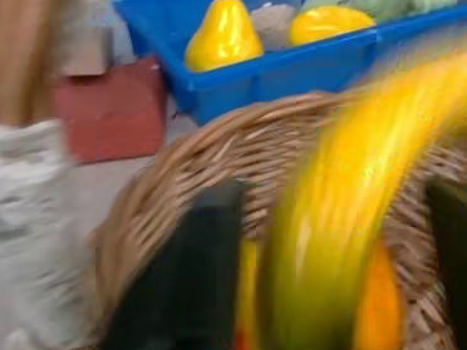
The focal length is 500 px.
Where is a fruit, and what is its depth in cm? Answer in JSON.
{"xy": [225, 40], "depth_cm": 42.8}
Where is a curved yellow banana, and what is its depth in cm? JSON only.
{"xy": [330, 210], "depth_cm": 9.5}
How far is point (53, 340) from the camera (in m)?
0.109
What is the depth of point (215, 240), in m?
0.096
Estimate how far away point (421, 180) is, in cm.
26.0
